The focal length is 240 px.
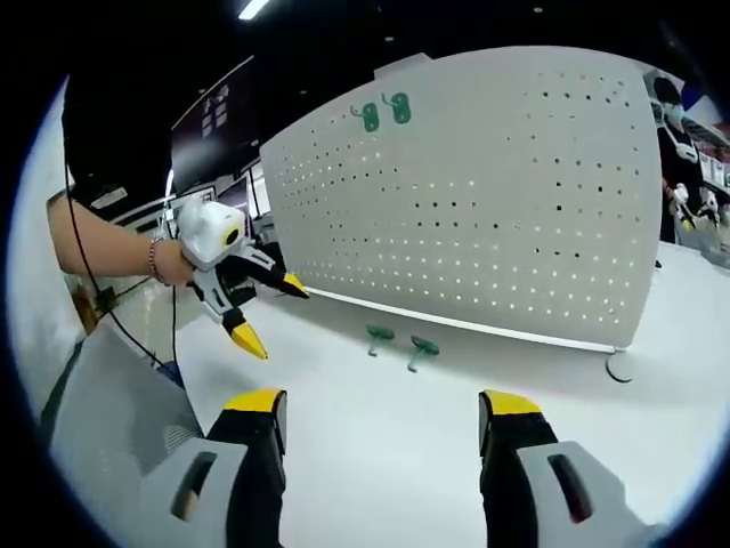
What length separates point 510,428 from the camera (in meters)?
0.07

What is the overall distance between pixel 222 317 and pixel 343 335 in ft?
0.64

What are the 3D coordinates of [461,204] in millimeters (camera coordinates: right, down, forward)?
(100, -92, 271)

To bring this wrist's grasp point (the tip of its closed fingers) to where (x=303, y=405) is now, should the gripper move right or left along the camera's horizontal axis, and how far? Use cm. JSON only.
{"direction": "left", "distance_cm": 9.9}

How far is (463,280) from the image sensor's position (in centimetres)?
31.1

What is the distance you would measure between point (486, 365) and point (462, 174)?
23.1cm

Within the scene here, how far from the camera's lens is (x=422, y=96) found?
0.23m

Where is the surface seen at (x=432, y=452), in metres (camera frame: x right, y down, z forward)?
(0.048, 0.154, 0.173)

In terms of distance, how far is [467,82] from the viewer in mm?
193

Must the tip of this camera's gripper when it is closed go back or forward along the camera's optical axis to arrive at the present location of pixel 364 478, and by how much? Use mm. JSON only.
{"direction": "forward", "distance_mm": 29}

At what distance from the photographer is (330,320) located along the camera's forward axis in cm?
42.5

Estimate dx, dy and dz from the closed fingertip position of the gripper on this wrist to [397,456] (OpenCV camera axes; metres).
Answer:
(0.006, 0.103, 0.048)

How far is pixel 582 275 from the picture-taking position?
206 mm

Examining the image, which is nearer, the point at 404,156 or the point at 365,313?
the point at 404,156

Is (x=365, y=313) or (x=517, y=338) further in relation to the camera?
(x=365, y=313)

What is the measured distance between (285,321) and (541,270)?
436mm

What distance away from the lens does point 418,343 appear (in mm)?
313

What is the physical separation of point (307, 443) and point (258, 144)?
28.74 inches

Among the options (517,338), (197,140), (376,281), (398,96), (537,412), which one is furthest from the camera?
(197,140)

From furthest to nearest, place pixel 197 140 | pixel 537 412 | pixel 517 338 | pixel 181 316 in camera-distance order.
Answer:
pixel 197 140 > pixel 181 316 > pixel 517 338 > pixel 537 412

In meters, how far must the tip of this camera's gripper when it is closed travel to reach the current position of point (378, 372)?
0.17

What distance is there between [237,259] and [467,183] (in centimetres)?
30.8

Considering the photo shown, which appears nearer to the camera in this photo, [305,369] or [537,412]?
[537,412]

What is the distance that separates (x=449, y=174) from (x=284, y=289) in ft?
0.88

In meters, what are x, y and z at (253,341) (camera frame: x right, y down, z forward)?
(-0.141, 0.069, 0.240)

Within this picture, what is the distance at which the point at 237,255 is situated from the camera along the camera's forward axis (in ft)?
0.93

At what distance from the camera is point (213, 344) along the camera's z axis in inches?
15.51
